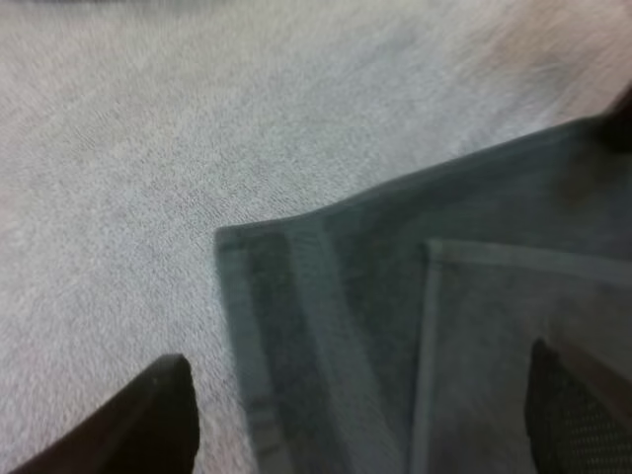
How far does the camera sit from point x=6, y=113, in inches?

14.7 in

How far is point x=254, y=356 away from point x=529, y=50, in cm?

27.1 cm

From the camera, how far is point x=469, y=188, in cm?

36.9 cm

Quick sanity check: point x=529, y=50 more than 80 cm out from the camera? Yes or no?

No

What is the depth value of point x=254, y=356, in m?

0.326 m

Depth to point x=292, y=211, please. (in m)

0.364 m

